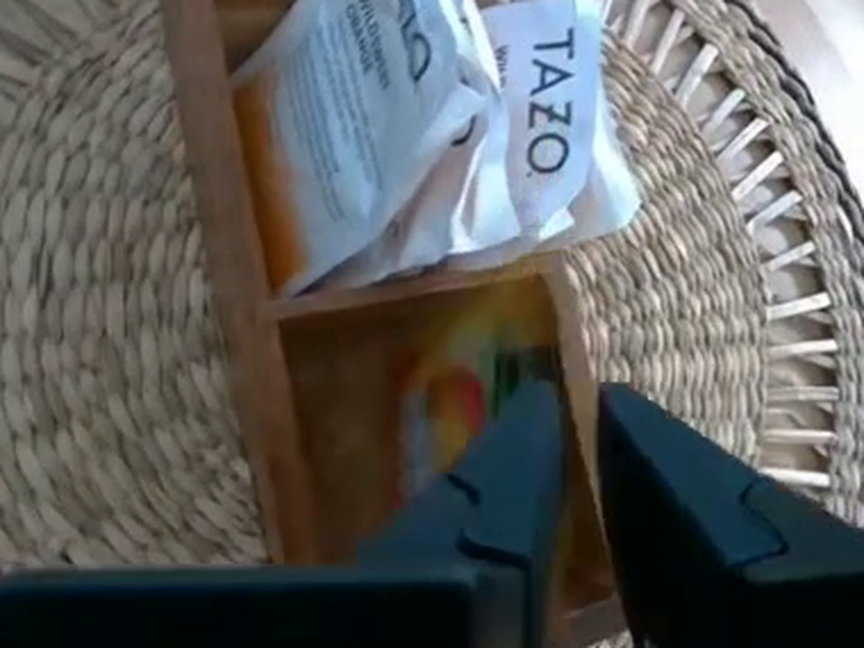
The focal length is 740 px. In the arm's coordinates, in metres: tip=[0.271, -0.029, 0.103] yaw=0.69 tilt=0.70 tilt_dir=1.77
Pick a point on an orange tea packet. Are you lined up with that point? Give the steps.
Orange tea packet: pixel (446, 408)
Where the gripper would land, going straight down: (457, 428)
Error right in the picture ≈ -0.003 m
Error up in the picture ≈ 0.004 m
Picture right, in the arm's axes = (cos(yaw), sin(yaw)) = (cos(0.69), sin(0.69)) = (0.771, 0.637)
Picture up, in the arm's axes = (-sin(yaw), cos(yaw)) = (-0.637, 0.771)
Move = error right × picture right + error up × picture up = -0.003 × (0.771, 0.637) + 0.004 × (-0.637, 0.771) = (-0.005, 0.001) m
Goal = tip + move = (0.271, -0.029) + (-0.005, 0.001) = (0.266, -0.028) m
Length of the move = √((-0.005)² + 0.001²) = 0.005 m
Lined up (within 0.02 m)? 0.005 < 0.02, so yes
